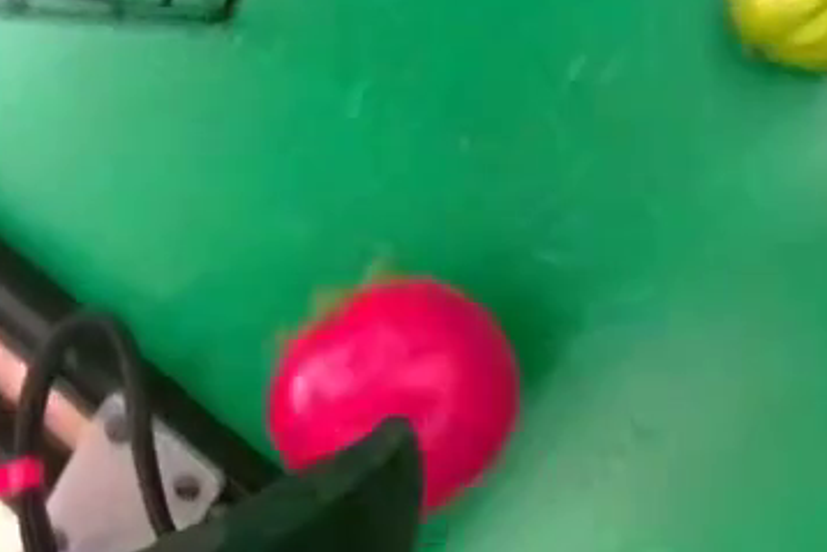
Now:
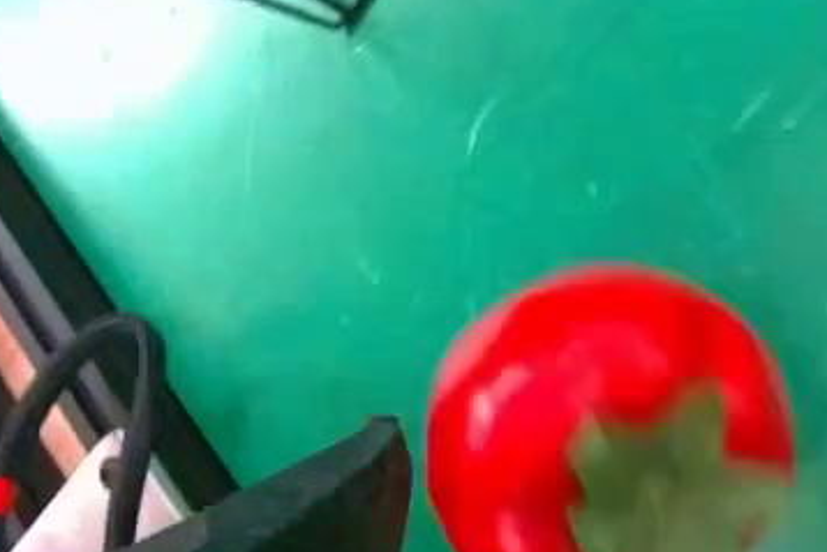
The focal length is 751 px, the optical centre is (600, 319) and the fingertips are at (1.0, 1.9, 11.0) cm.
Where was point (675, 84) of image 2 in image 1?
[515, 45]
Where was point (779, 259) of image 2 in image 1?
[615, 183]
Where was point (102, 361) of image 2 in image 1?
[80, 345]
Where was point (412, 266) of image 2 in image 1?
[319, 224]
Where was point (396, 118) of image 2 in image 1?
[282, 96]
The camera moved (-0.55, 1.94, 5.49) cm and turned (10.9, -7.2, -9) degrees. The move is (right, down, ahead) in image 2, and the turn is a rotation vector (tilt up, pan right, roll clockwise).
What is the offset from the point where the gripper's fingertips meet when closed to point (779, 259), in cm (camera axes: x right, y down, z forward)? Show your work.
In image 1: (615, 183)
Lens distortion: small
Corrected for the turn = (615, 183) rotated by (-10.9, 7.2, 9) degrees = (719, 338)
Disparity in y = 338 − 259 = 79 px
Pixels from centre = 338 − 319 = 19 px
Depth = (focal length × move down − pixels from centre × move ahead) / disparity = (751 × 1.94 − 19 × 5.49) / 79 = (1456.94 − 104.31) / 79 = 1352.63 / 79 = 17.1 cm
Right of the camera = (x − centre x) × depth / focal length = (779 − 600) × 17.1 / 751 = 4.1 cm
Down from the camera = (y − centre y) × depth / focal length = (259 − 319) × 17.1 / 751 = -1.4 cm
Offset = (right, down, depth) − fingertips = (4.1, -1.4, 17.1) − (1.0, 1.9, 11.0) = (3.1, -3.3, 6.1) cm
If I closed now, would that point be between the fingertips? no
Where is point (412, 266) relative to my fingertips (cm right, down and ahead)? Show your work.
In image 1: (319, 224)
Lens distortion: small
Corrected for the turn = (319, 224) rotated by (-10.9, 7.2, 9) degrees = (431, 334)
Disparity in y = 334 − 266 = 68 px
Pixels from centre = 334 − 319 = 15 px
Depth = (focal length × move down − pixels from centre × move ahead) / disparity = (751 × 1.94 − 15 × 5.49) / 68 = (1456.94 − 82.35) / 68 = 1374.59 / 68 = 20.2 cm
Right of the camera = (x − centre x) × depth / focal length = (412 − 600) × 20.2 / 751 = -5.1 cm
Down from the camera = (y − centre y) × depth / focal length = (266 − 319) × 20.2 / 751 = -1.4 cm
Offset = (right, down, depth) − fingertips = (-5.1, -1.4, 20.2) − (1.0, 1.9, 11.0) = (-6.1, -3.3, 9.2) cm
If I closed now, would that point be between the fingertips? no
